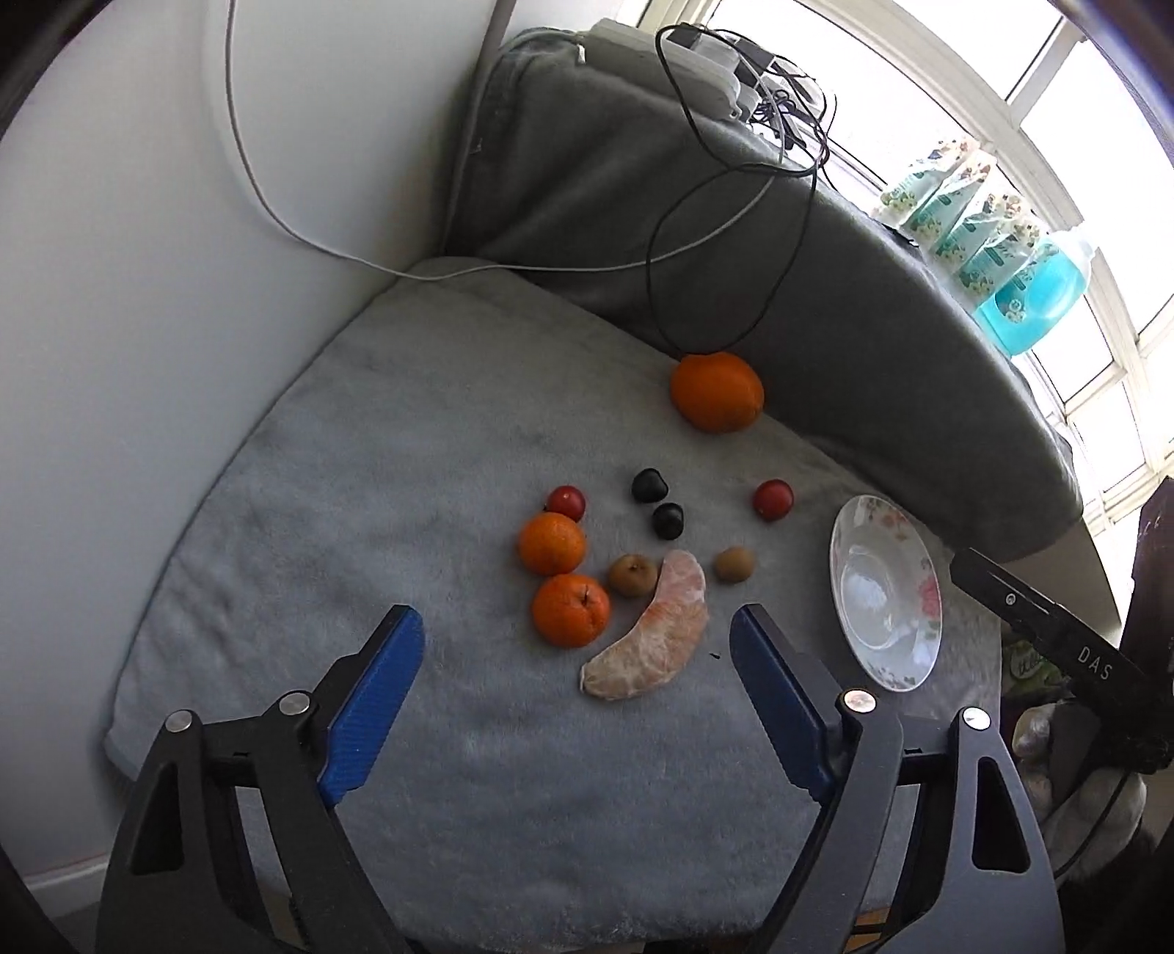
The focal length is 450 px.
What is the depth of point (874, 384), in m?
0.338
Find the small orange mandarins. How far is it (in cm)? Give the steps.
Location: (552, 544)
Opposite edges: (518, 533), (583, 557)
Size in pixels = √((583 − 518)² + (557 − 533)²) = 69 px
Real size ≈ 3.8 cm
Distance = focal length × real size ÷ size in pixels = 450 × 3.8 ÷ 69 = 24.8 cm
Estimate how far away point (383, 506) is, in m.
0.244
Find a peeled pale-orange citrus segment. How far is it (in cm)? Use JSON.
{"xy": [650, 639], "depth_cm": 23.7}
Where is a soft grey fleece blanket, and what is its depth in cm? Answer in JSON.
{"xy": [309, 514], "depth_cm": 22.6}
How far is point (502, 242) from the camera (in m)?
0.363
